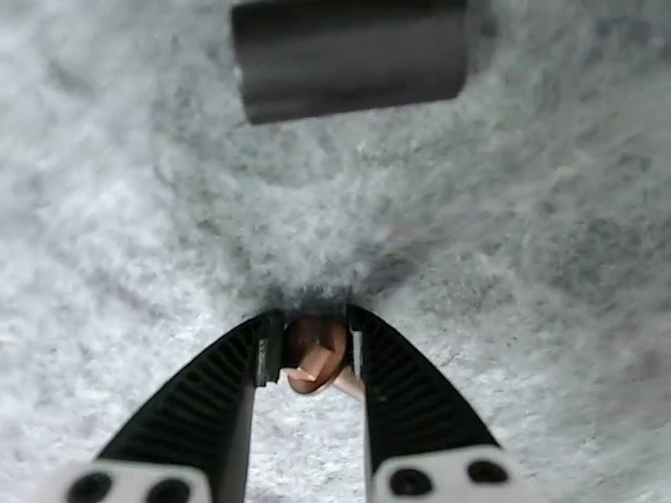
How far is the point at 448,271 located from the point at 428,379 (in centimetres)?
2.8

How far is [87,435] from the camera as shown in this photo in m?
0.132

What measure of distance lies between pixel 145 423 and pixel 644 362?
0.144 m

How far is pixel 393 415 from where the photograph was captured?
0.290 ft

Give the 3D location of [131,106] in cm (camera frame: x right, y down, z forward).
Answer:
(-3.3, -2.4, 8.2)

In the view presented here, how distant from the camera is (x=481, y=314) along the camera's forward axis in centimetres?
12.4

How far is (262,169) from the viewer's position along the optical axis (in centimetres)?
9.2

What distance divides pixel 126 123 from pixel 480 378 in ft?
0.382

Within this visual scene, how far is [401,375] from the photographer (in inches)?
3.85

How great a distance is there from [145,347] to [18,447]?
55 mm

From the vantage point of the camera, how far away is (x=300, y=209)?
9.8 centimetres

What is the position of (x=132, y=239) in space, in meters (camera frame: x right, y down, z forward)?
(-0.039, -0.001, 0.097)

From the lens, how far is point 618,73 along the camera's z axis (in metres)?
0.089

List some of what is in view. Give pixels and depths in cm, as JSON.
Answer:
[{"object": "copper bolt", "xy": [315, 354], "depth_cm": 11.1}, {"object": "black sleeve", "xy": [349, 56], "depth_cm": 6.8}]

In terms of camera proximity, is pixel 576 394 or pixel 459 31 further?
pixel 576 394

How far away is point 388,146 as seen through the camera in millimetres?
92

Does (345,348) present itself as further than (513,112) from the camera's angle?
Yes

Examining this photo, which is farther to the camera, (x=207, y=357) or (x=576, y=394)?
(x=576, y=394)
